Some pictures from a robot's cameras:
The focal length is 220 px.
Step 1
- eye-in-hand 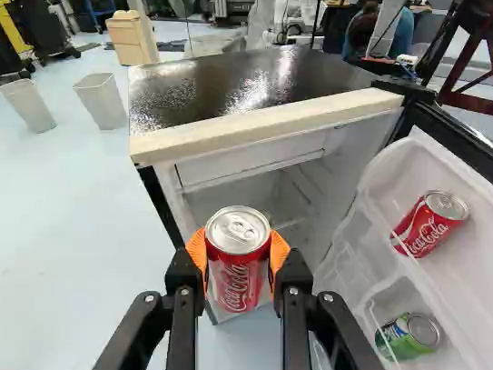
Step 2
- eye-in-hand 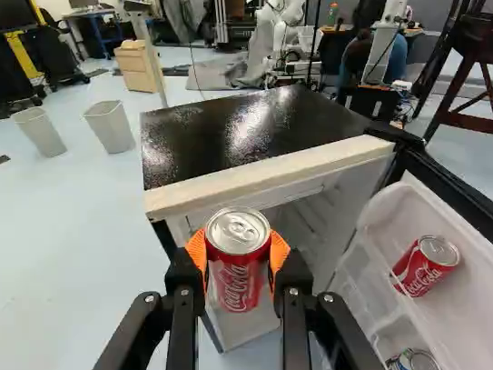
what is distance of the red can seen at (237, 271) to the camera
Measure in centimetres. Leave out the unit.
17.7
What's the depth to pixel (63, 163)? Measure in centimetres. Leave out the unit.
192.8
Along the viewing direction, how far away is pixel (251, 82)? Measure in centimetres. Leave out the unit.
317.1
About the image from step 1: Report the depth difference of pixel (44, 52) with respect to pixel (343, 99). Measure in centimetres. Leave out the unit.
321.5
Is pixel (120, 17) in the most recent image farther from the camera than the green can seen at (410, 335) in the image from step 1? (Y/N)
Y.
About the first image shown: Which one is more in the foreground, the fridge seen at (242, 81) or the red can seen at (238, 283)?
red can
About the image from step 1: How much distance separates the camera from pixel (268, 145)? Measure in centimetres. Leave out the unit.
43.1
